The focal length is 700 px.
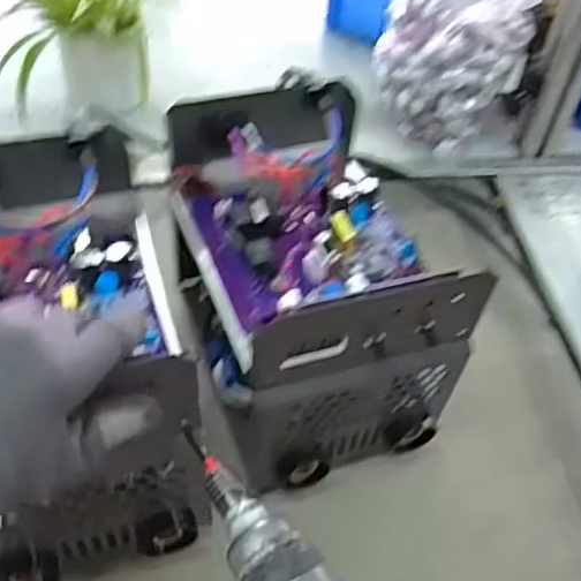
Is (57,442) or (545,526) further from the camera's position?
(545,526)

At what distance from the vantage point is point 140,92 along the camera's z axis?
75.6 centimetres

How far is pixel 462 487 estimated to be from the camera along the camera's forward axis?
0.526m

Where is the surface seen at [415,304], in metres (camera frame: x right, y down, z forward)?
(0.074, 0.008, 0.414)

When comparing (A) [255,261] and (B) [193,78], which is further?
(B) [193,78]

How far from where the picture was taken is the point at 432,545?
1.666 ft

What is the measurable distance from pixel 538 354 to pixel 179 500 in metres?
0.344

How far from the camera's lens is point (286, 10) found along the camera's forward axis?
112.9 centimetres

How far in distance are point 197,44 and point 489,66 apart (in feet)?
1.506

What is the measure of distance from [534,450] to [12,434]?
40.3cm

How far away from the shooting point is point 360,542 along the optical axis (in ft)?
1.673

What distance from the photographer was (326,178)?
49.5 centimetres

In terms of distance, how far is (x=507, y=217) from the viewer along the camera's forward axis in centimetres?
75.1

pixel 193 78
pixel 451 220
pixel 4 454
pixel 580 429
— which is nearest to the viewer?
pixel 4 454

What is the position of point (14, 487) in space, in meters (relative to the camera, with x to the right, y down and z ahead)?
(-0.120, 0.085, 0.305)

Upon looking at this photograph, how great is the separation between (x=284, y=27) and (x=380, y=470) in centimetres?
78.3

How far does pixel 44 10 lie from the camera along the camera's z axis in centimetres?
71.6

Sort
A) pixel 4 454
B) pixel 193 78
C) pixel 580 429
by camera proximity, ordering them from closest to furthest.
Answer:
pixel 4 454 → pixel 580 429 → pixel 193 78

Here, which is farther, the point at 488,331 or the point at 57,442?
the point at 488,331

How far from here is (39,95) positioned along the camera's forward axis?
0.773m

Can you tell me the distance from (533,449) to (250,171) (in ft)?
1.015

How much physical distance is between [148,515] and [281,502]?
10.1cm

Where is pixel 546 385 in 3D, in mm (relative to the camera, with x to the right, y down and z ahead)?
(221, 82, 600)
